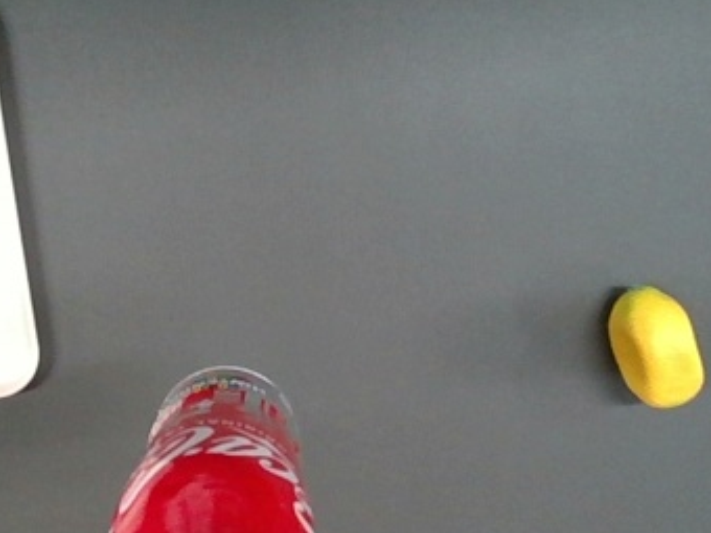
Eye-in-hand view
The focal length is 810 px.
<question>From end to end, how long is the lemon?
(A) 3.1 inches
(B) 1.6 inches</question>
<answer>A</answer>
